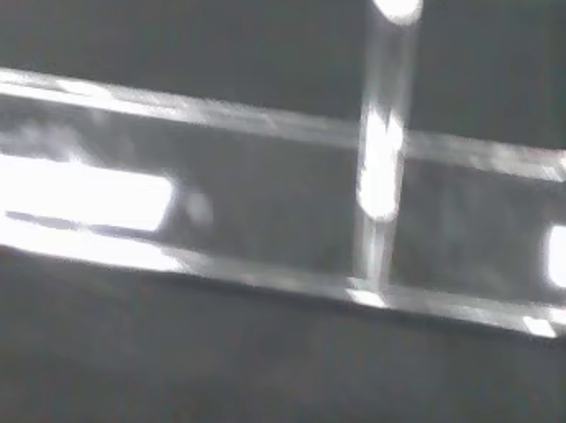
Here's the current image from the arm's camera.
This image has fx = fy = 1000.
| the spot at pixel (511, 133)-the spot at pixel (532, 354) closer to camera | the spot at pixel (532, 354) |
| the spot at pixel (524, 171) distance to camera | 50.3cm |
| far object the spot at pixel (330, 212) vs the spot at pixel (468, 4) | the spot at pixel (468, 4) |
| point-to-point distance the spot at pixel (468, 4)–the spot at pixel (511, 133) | 10.0cm |
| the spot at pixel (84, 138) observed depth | 51.6cm |
